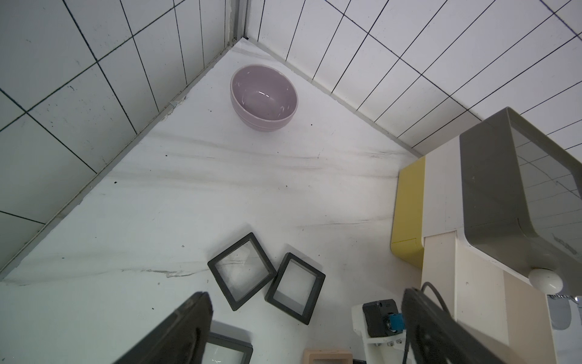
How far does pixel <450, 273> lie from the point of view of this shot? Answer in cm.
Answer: I'd estimate 27.6 centimetres.
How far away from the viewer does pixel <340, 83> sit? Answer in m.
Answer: 0.500 metres or so.
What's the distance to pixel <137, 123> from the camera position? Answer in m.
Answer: Pixel <137, 123> sits about 0.335 metres away.
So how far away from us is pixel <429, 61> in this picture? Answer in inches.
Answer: Pixel <429, 61> sits about 16.1 inches away.
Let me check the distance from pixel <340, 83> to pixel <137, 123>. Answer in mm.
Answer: 424 millimetres
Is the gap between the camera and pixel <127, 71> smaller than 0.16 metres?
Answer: no
